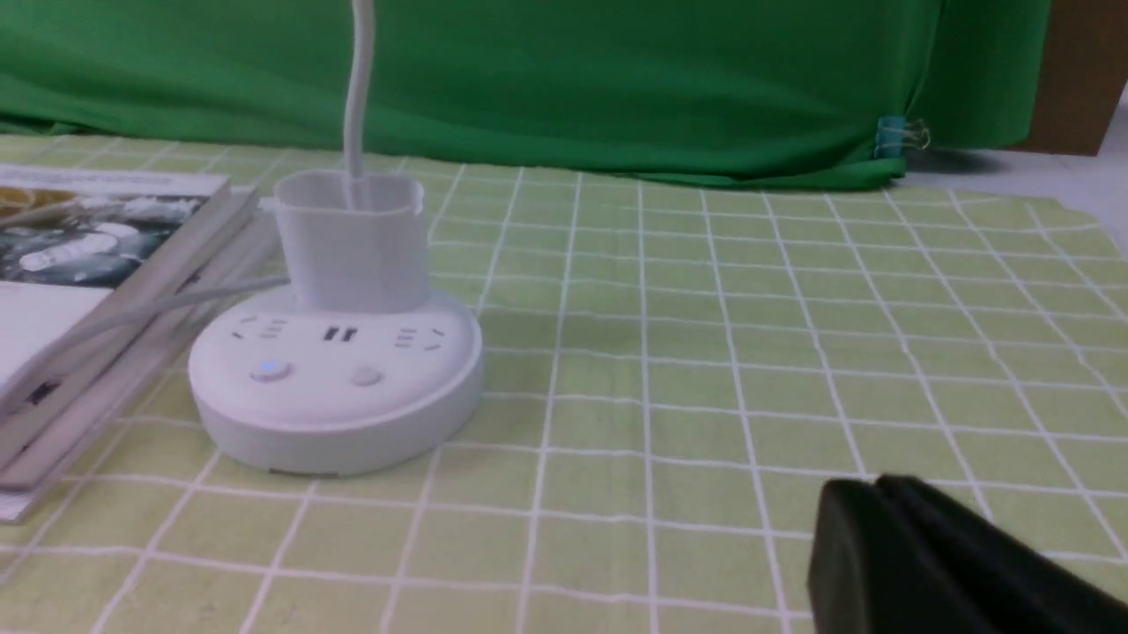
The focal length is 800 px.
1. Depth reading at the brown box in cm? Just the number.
70.3
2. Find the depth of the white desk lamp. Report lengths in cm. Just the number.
36.6
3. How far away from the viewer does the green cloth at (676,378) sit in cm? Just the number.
42.7
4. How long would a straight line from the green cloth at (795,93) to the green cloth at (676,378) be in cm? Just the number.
32.6
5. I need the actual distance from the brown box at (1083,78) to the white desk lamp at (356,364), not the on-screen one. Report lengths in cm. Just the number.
68.2
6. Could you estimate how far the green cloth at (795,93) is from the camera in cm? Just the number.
64.0
